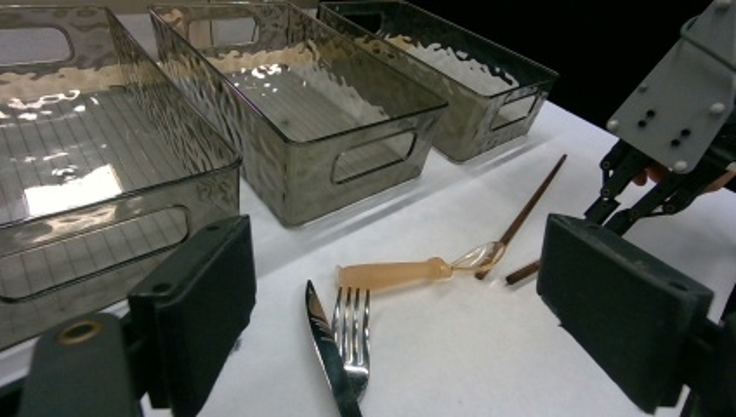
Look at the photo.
**Question:** the depth at the fork, in metres?
**Answer:** 0.230 m.

**Question:** Work out how long the fork is. (Unit: metres)
**Answer:** It's 0.057 m long.

**Question:** How far should the jaws open to grab the fork, in metres?
**Answer:** I'd say 0.019 m.

**Question:** Say the depth of the pale handle. (Unit: metres)
**Answer:** Depth: 0.248 m.

